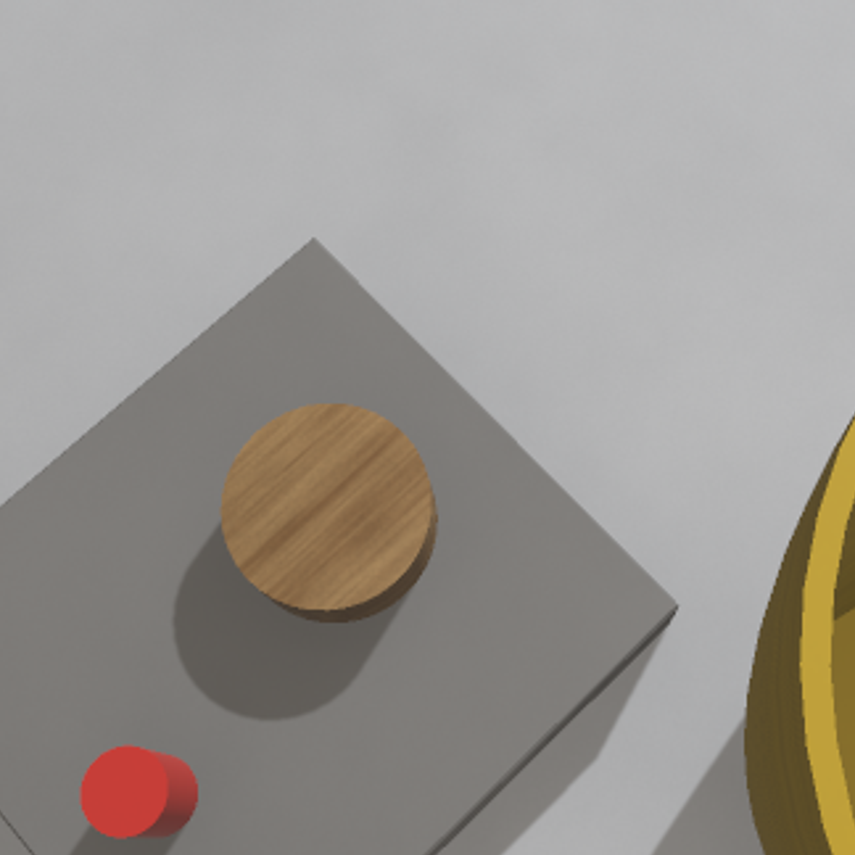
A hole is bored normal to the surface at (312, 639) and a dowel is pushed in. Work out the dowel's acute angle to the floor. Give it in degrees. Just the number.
90
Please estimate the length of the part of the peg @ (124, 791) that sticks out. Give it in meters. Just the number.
0.02
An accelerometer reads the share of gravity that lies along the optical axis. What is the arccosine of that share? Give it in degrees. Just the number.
16
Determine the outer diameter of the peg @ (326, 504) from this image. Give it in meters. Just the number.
0.03
